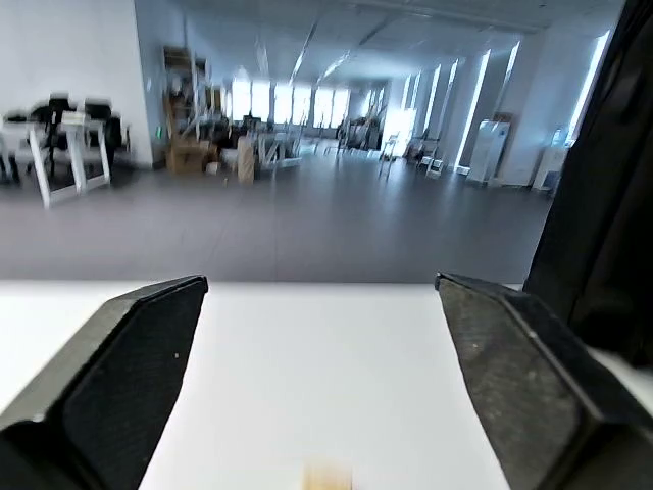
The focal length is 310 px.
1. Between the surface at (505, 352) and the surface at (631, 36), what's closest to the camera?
the surface at (505, 352)
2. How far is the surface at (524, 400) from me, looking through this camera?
6.0 centimetres
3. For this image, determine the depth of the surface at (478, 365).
7.6 centimetres
